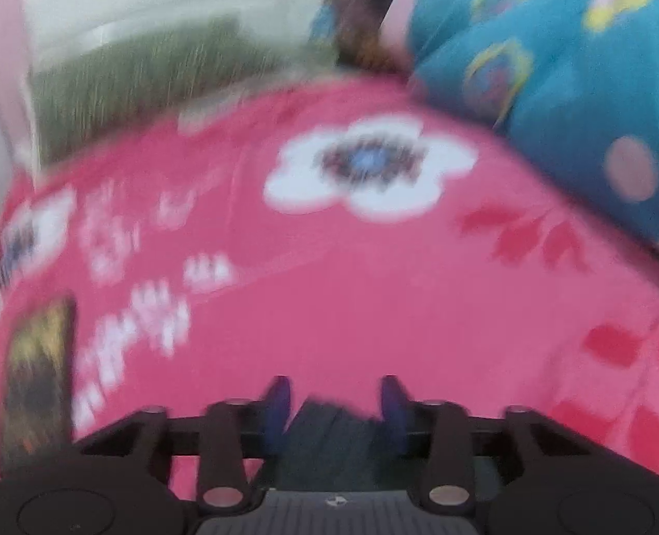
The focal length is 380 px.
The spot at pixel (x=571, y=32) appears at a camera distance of 31.6 cm.
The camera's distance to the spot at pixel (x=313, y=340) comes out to 24.5 cm.
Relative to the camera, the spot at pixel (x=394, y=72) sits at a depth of 69.0 cm.
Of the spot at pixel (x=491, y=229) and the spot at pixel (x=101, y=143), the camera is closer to the spot at pixel (x=491, y=229).
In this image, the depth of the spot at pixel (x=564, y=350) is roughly 22.2 cm.
